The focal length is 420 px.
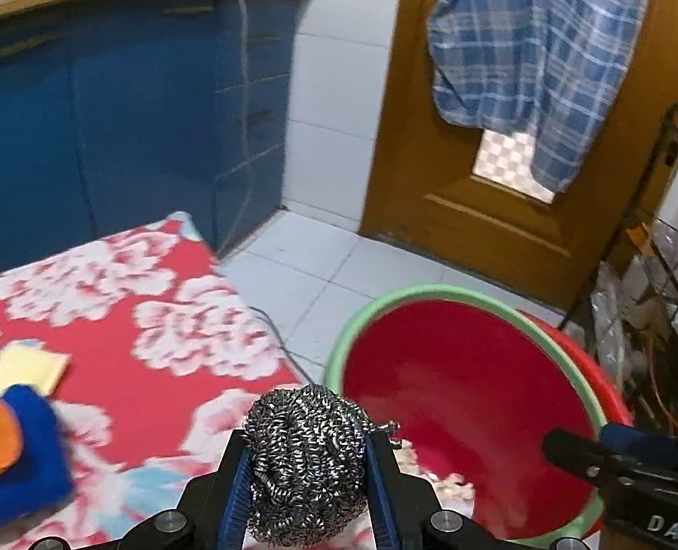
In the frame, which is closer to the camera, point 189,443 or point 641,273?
point 189,443

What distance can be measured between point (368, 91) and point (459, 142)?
0.995 feet

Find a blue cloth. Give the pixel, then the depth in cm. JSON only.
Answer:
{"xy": [33, 454], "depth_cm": 15.4}

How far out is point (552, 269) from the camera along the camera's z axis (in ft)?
3.960

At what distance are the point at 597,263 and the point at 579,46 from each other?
541 millimetres

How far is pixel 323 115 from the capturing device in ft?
4.096

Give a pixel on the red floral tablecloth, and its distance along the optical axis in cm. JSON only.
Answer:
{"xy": [161, 320], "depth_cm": 28.3}

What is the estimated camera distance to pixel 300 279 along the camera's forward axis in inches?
47.75

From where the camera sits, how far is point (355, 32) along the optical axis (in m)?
1.062

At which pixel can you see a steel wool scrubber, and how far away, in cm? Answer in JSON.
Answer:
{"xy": [306, 464], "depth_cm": 10.0}

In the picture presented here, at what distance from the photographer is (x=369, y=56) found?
1.091 metres

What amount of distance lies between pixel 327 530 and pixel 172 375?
180mm

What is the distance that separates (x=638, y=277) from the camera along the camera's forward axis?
1002 millimetres

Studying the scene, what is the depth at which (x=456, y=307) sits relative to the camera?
380mm

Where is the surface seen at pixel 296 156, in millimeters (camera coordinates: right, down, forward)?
(-139, -403, 1364)

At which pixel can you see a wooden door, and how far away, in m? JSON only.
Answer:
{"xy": [525, 178], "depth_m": 1.114}

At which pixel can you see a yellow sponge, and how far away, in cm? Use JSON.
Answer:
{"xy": [29, 370], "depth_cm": 20.8}

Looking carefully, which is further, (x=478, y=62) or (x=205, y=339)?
(x=478, y=62)

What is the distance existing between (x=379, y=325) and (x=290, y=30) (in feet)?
3.516

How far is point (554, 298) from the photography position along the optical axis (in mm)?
1254

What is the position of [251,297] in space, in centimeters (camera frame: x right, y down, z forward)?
(-23.9, 5.9, 112.3)
